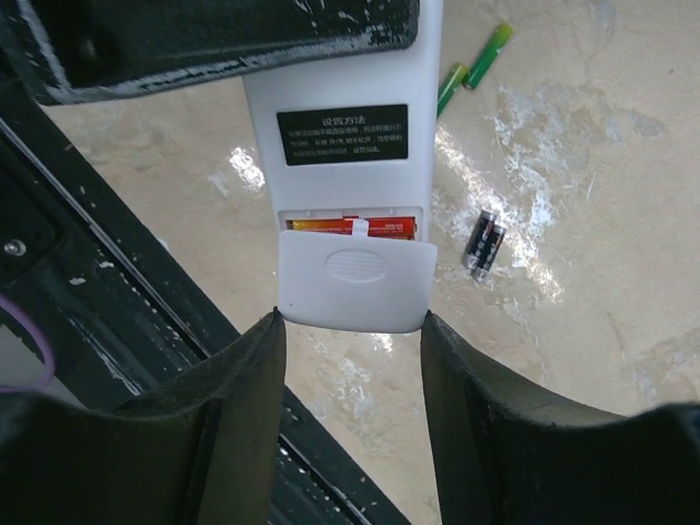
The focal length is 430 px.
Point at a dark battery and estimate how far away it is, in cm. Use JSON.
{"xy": [482, 230], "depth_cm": 30.8}
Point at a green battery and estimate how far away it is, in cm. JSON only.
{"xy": [501, 35], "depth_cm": 27.9}
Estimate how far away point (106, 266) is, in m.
0.340
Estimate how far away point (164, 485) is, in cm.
5.7
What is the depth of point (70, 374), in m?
0.358
